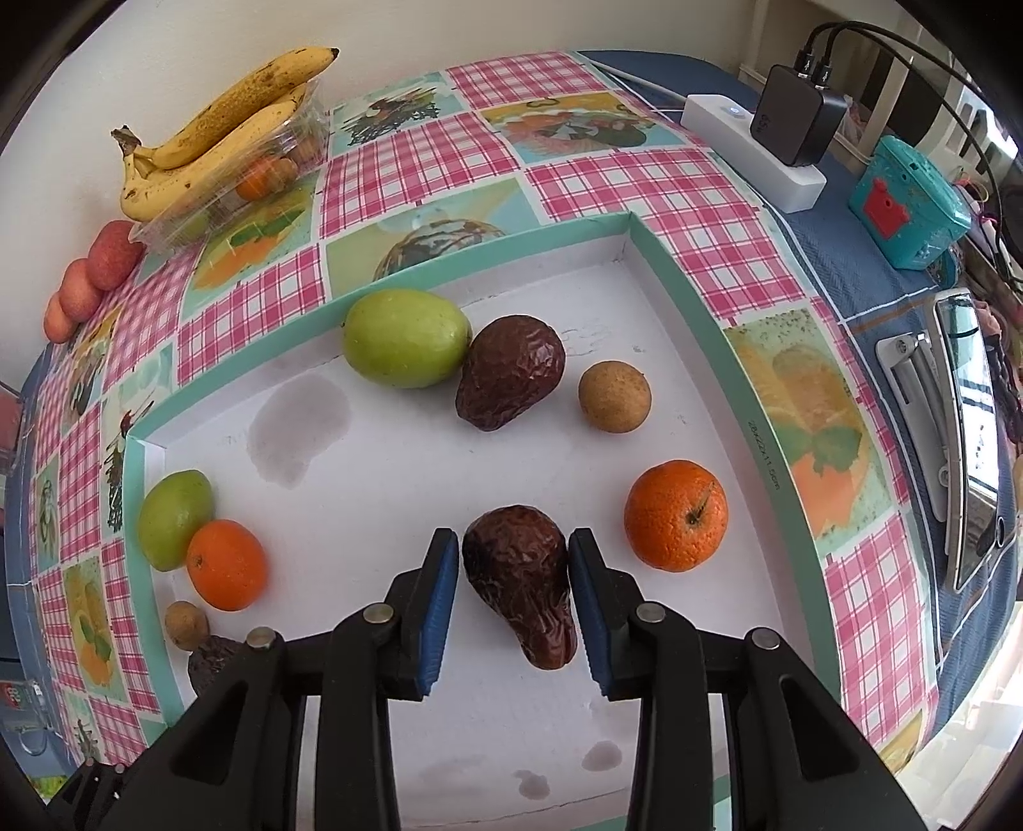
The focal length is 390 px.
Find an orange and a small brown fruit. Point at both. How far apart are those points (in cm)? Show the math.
Orange: at (676, 506), depth ~ 11.0 cm
Small brown fruit: at (612, 388), depth ~ 12.9 cm
Gap in the image plane ~ 4.1 cm
Depth gap = 12.9 - 11.0 = 1.9 cm
Straight-line distance = sqrt(gap in the image plane**2 + depth gap**2) = sqrt(4.1**2 + 1.9**2) = 4.5 cm
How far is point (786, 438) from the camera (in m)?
0.140
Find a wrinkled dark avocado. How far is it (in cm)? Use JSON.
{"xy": [513, 549], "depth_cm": 10.8}
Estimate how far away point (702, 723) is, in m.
0.045
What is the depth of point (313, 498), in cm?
15.1
